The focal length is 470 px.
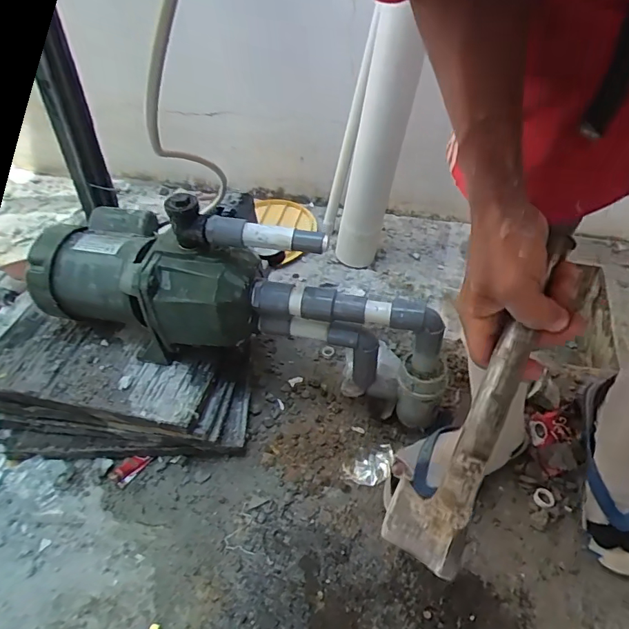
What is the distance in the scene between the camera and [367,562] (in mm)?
640

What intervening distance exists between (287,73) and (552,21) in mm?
1076

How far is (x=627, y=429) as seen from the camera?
599 mm

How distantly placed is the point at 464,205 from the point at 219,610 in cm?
95.2

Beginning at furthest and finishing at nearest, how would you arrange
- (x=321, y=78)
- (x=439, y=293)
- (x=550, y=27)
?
(x=321, y=78) → (x=439, y=293) → (x=550, y=27)

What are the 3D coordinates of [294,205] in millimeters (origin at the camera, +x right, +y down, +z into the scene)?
(-50, -278, 1205)

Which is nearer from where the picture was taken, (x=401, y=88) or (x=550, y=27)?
(x=550, y=27)

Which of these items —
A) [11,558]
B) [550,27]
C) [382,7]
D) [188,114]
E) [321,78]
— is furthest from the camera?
[321,78]

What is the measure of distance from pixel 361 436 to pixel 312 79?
1.024 metres

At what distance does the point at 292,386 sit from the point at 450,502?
1.806ft

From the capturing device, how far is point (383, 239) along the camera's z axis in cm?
115.1

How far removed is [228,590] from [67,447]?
1.124ft

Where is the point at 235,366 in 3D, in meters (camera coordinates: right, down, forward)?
(-0.137, 0.090, 0.815)

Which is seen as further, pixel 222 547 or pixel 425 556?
pixel 222 547

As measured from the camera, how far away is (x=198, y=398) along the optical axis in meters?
0.717

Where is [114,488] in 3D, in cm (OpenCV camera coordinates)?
(-30.8, 26.8, 72.5)

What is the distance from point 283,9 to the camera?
1285mm

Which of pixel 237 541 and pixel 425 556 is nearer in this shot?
pixel 425 556

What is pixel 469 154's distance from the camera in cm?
33.8

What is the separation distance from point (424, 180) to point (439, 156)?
0.206 ft

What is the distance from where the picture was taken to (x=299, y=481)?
2.379 feet

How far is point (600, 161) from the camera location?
40.9 centimetres

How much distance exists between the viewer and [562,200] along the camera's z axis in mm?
421
